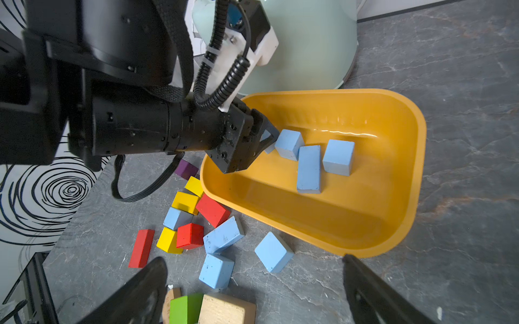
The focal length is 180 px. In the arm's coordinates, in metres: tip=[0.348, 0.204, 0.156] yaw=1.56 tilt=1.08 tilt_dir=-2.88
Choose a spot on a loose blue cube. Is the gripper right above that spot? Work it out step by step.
Loose blue cube: at (273, 252)
Where the gripper would land: (311, 274)
Gap right in the image ≈ -0.034 m
Gap up in the image ≈ 0.020 m
Image right, in the arm's axes = (cos(yaw), sin(yaw)) = (cos(1.56), sin(1.56)) = (0.011, 1.000)
Image up, in the arm's axes = (-sin(yaw), cos(yaw)) = (-1.000, 0.011)
Move = gap right × image right + gap up × image up = -0.034 × (0.011, 1.000) + 0.020 × (-1.000, 0.011) = (-0.020, -0.034) m
Goal = tip + move = (0.348, 0.204) + (-0.020, -0.034) = (0.328, 0.170) m
Length of the move = √((-0.020)² + (-0.034)²) = 0.039 m
Lined up (within 0.02 m)? 0.039 ≥ 0.02, so no
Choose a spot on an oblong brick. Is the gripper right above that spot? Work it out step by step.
Oblong brick: at (308, 168)
Where the gripper would land: (311, 274)
Gap right in the image ≈ 0.018 m
Gap up in the image ≈ 0.112 m
Image right, in the arm's axes = (cos(yaw), sin(yaw)) = (cos(1.56), sin(1.56)) = (0.011, 1.000)
Image up, in the arm's axes = (-sin(yaw), cos(yaw)) = (-1.000, 0.011)
Move = gap right × image right + gap up × image up = 0.018 × (0.011, 1.000) + 0.112 × (-1.000, 0.011) = (-0.112, 0.019) m
Goal = tip + move = (0.348, 0.204) + (-0.112, 0.019) = (0.236, 0.223) m
Length of the move = √((-0.112)² + 0.019²) = 0.114 m
Lined up (within 0.02 m)? 0.114 ≥ 0.02, so no
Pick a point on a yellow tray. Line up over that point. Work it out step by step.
Yellow tray: at (407, 140)
Where the gripper would land: (311, 274)
Gap right in the image ≈ 0.120 m
Gap up in the image ≈ 0.107 m
Image right, in the arm's axes = (cos(yaw), sin(yaw)) = (cos(1.56), sin(1.56)) = (0.011, 1.000)
Image up, in the arm's axes = (-sin(yaw), cos(yaw)) = (-1.000, 0.011)
Move = gap right × image right + gap up × image up = 0.120 × (0.011, 1.000) + 0.107 × (-1.000, 0.011) = (-0.106, 0.121) m
Goal = tip + move = (0.348, 0.204) + (-0.106, 0.121) = (0.242, 0.325) m
Length of the move = √((-0.106)² + 0.121²) = 0.161 m
Lined up to begin with (within 0.02 m)? 0.161 ≥ 0.02, so no
